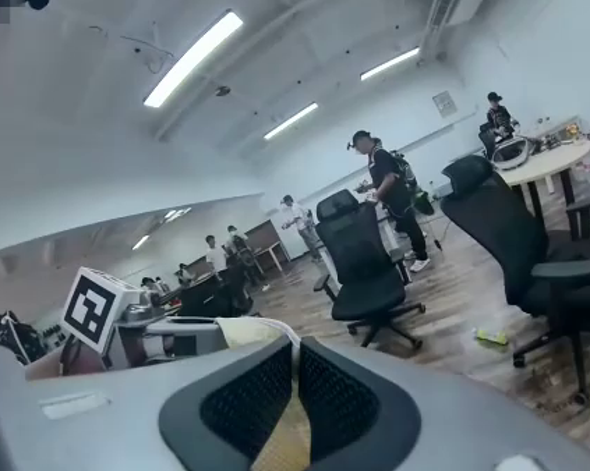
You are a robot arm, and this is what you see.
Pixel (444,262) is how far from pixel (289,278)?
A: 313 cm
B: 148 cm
A: 313 cm
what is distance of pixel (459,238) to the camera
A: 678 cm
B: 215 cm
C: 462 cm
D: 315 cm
B: 215 cm
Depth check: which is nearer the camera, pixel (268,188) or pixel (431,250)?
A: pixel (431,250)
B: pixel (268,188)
A: pixel (431,250)
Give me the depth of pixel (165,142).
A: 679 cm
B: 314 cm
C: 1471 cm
B: 314 cm
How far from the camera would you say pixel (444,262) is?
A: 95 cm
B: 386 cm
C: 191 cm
C: 191 cm
